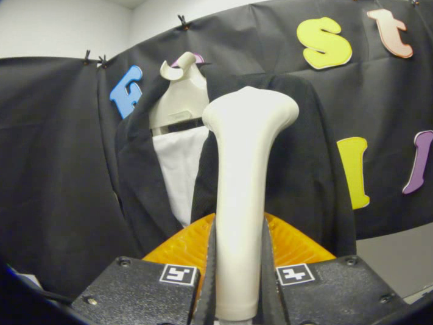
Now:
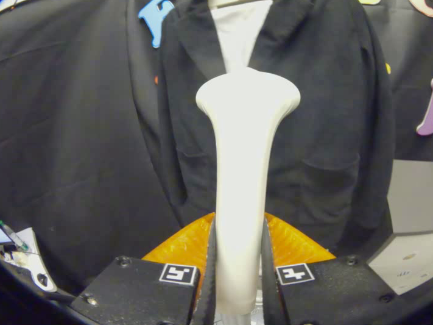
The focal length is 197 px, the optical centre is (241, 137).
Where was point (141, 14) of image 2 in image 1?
[112, 95]
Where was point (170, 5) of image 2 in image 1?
[137, 90]
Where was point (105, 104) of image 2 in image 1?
[86, 190]
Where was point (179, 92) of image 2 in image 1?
[136, 220]
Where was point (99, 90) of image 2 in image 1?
[79, 176]
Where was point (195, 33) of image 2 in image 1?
[136, 168]
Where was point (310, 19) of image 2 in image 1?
hidden
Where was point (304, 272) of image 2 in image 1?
on the gripper
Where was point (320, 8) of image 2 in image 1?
hidden
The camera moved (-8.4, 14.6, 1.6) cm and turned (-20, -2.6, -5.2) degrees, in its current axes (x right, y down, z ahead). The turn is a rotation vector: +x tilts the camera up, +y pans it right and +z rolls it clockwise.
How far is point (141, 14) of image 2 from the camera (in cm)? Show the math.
In image 1: (112, 95)
Lens distortion: too large to triangulate
Depth ≈ 71.6 cm
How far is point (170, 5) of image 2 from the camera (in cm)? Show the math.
In image 1: (137, 90)
Lens distortion: too large to triangulate
Depth ≈ 66.7 cm
